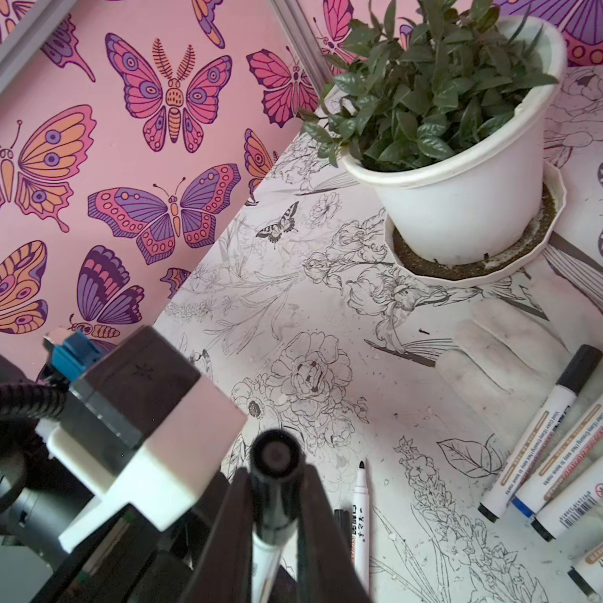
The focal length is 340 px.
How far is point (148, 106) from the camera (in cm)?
58.9
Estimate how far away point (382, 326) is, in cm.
37.0
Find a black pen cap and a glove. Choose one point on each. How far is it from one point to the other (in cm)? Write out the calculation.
Black pen cap: pixel (587, 357), depth ≈ 24.2 cm
Glove: pixel (507, 365), depth ≈ 27.6 cm
Gap across the image ≈ 3.6 cm
Depth gap = 27.6 - 24.2 = 3.4 cm
Straight-line distance = sqrt(gap across the image^2 + depth gap^2) = sqrt(3.6^2 + 3.4^2) = 5.0 cm
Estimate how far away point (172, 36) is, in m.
0.568
